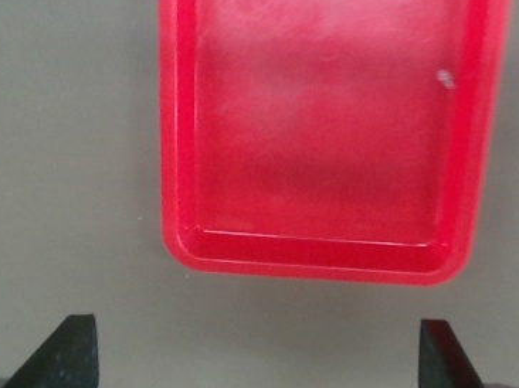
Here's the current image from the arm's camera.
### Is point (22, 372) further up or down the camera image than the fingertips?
down

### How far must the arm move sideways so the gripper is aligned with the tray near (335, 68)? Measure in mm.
43 millimeters right

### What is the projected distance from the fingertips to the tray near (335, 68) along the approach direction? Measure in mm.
303 millimeters

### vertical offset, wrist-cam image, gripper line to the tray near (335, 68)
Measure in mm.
77 millimeters up

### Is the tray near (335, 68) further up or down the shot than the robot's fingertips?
up

